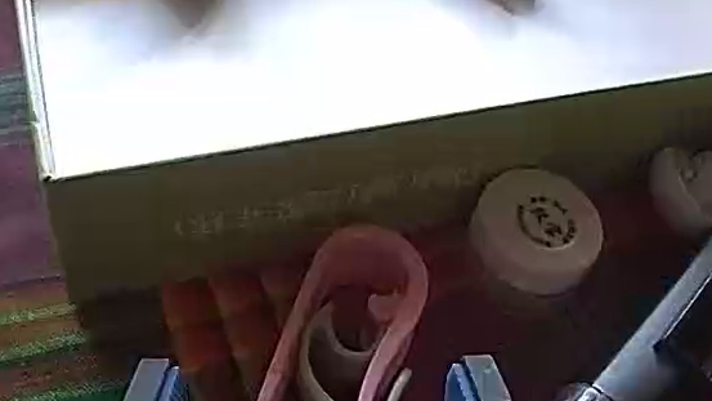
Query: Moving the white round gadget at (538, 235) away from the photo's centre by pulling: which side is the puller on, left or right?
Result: Right.
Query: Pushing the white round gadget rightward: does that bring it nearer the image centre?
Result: No.
